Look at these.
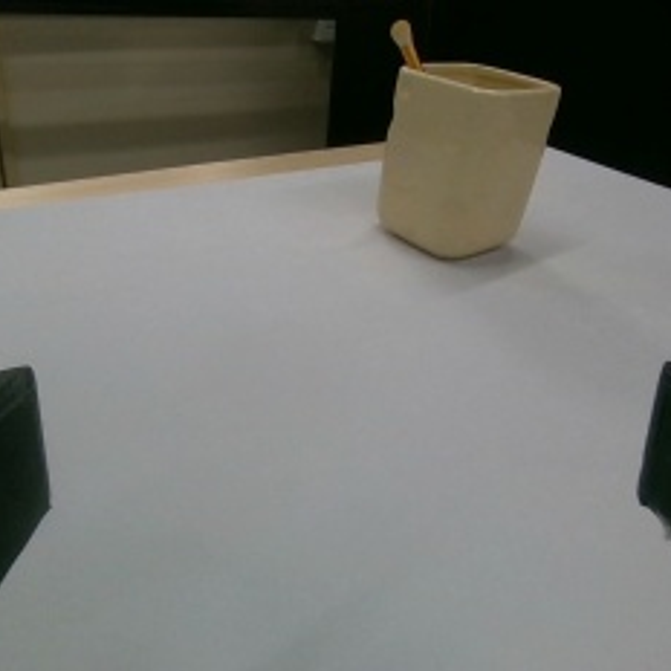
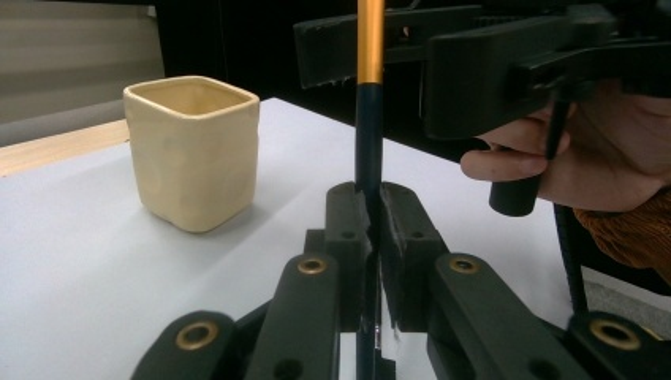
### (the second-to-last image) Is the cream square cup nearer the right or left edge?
right

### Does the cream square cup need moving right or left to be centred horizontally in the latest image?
right

